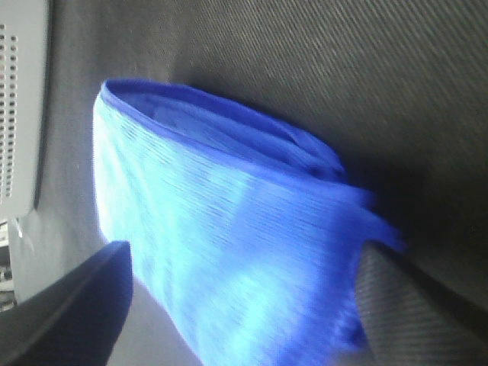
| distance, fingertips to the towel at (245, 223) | 2cm |
